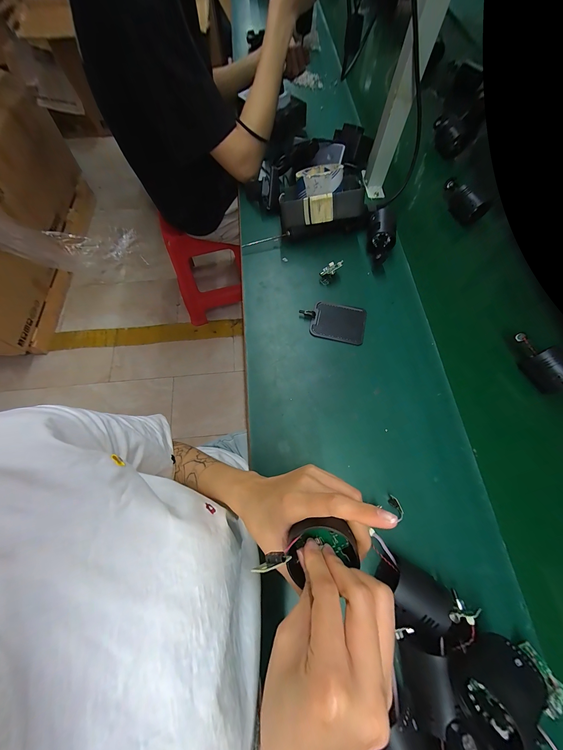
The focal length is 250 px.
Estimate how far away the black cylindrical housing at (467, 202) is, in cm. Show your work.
Edge pixels: (445, 182), (487, 212)
Real size ≈ 12.1 cm
Size in pixels = √((487 - 445)² + (212 - 182)²) = 52 px
Depth = focal length · real size / size in pixels = 250 · 12.1 / 52 = 58.2 cm
